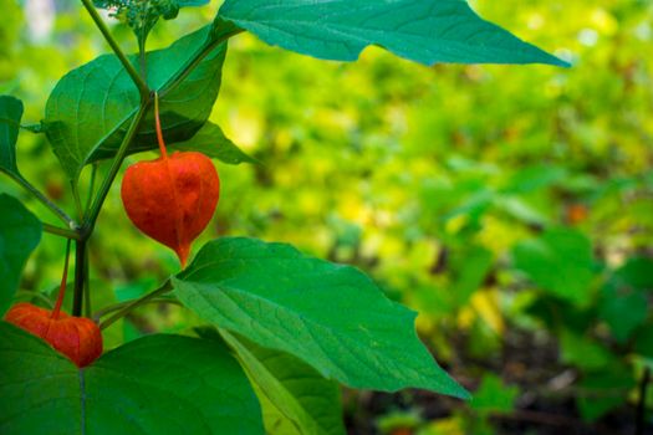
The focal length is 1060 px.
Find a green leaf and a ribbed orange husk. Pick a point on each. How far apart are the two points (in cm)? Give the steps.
Green leaf: at (310, 315), depth ≈ 44.9 cm
Ribbed orange husk: at (172, 198), depth ≈ 47.1 cm
Gap in the image plane ≈ 7.9 cm
Depth gap = 47.1 − 44.9 = 2.2 cm
Distance = √(gap in the image plane² + depth gap²) = √(7.9² + 2.2²) = 8.2 cm
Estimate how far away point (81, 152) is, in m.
0.512
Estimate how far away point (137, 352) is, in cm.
46.2
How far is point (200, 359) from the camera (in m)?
0.461
